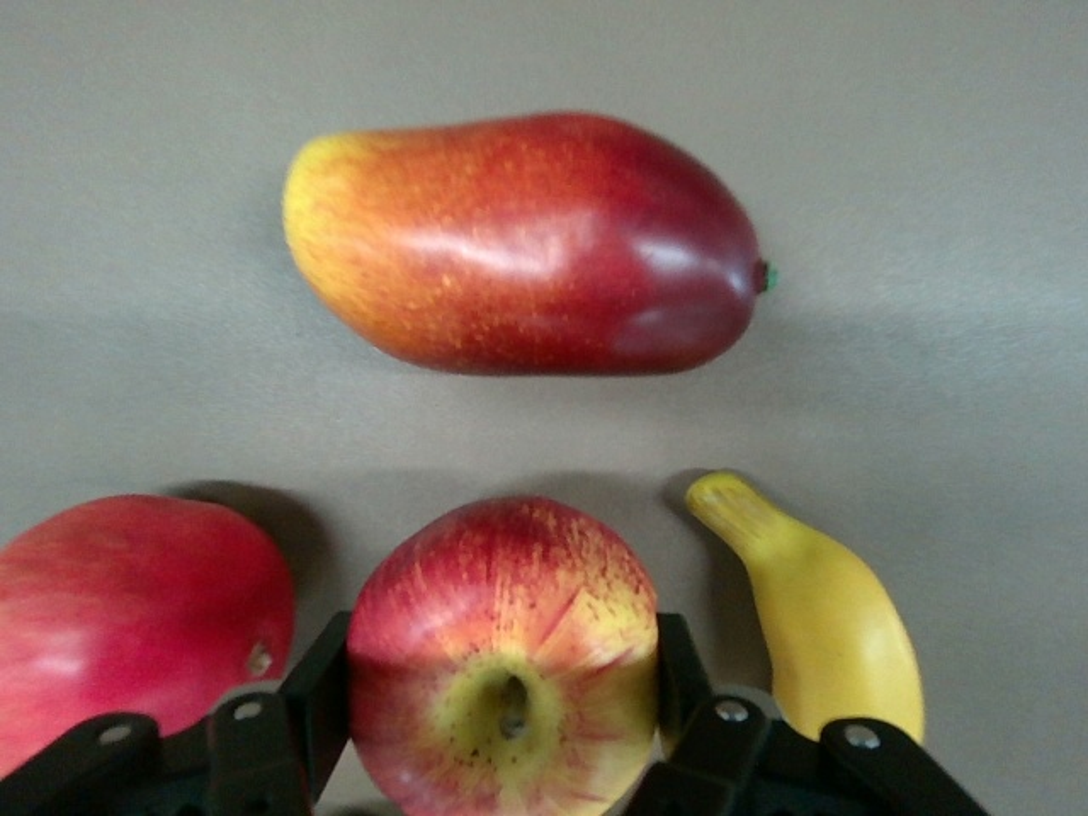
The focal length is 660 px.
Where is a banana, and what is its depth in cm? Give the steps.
Position in the image: (840, 650)
Opposite edges: (763, 630), (878, 579)
Span in the image = √((878 − 763)² + (630 − 579)²) = 126 px
Physical span ≈ 3.5 cm
Distance = focal length × physical span ÷ span in the image = 660 × 3.5 ÷ 126 = 18.3 cm
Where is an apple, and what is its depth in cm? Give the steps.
Position in the image: (504, 628)
Opposite edges: (349, 656), (655, 656)
Span in the image = 655 − 349 = 306 px
Physical span ≈ 6.4 cm
Distance = focal length × physical span ÷ span in the image = 660 × 6.4 ÷ 306 = 13.8 cm
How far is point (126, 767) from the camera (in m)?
0.100
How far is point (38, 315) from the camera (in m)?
0.203
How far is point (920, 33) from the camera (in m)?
0.190
